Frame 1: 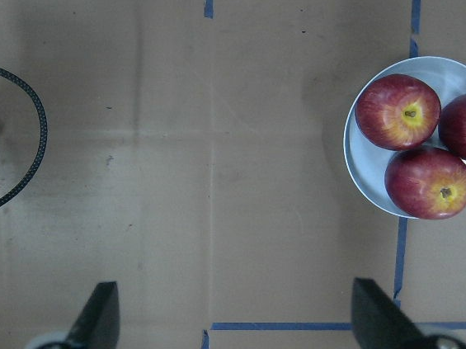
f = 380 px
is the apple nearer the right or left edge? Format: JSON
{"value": "right"}
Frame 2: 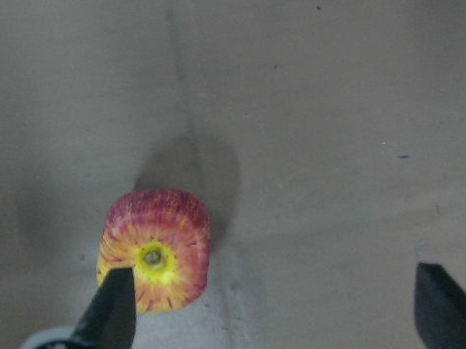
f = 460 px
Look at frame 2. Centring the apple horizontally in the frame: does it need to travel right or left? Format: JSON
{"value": "right"}
